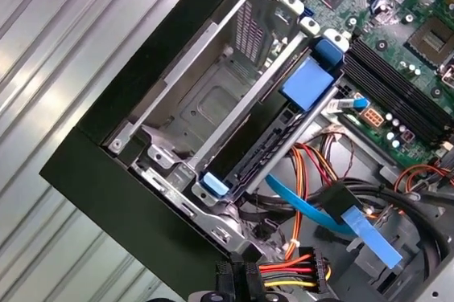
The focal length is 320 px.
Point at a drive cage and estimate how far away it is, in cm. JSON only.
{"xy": [205, 110], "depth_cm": 34.5}
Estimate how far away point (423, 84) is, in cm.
32.4
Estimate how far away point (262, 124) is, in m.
0.195
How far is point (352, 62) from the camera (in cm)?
32.0
